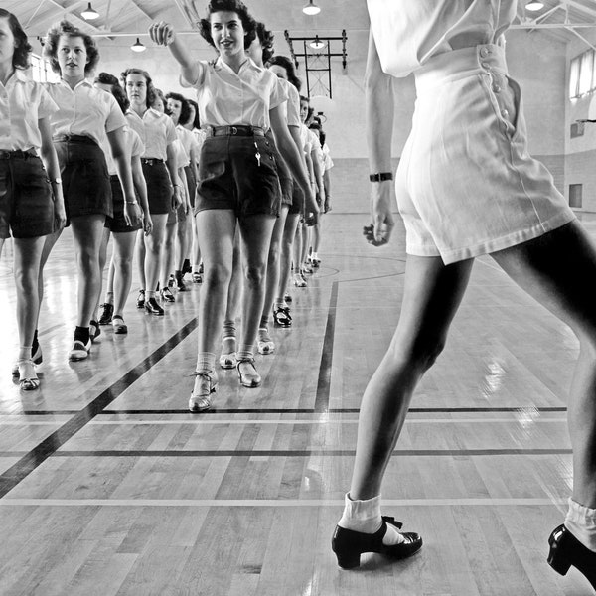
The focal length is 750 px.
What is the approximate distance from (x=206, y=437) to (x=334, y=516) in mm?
801

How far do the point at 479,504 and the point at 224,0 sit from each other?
2306mm

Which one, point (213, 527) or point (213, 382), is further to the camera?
point (213, 382)

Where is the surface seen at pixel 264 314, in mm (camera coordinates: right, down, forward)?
(-191, 94, 4328)

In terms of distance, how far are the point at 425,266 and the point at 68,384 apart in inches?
93.9

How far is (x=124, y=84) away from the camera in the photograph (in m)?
5.86

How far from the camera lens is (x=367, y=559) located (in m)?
1.74

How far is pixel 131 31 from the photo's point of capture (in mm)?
21938

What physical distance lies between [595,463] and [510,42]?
2306cm

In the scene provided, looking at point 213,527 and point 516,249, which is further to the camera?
point 213,527

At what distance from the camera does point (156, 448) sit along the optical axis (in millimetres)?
2531

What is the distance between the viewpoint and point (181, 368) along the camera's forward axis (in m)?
3.76

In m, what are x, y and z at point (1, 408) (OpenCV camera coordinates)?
(-1.21, 0.45, 3.07)

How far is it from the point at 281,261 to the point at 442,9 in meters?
3.59

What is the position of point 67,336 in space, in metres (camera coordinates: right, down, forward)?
(-1.43, 0.24, 4.66)

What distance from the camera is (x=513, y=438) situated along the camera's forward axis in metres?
2.54

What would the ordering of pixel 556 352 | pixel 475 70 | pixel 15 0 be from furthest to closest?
pixel 15 0 → pixel 556 352 → pixel 475 70

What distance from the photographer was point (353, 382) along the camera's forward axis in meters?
3.38

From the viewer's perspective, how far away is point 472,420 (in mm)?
2758

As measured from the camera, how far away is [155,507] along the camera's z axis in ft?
6.70

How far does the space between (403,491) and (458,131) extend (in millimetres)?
1122

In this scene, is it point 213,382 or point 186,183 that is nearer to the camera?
point 213,382

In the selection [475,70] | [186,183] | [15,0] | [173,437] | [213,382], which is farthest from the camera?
[15,0]
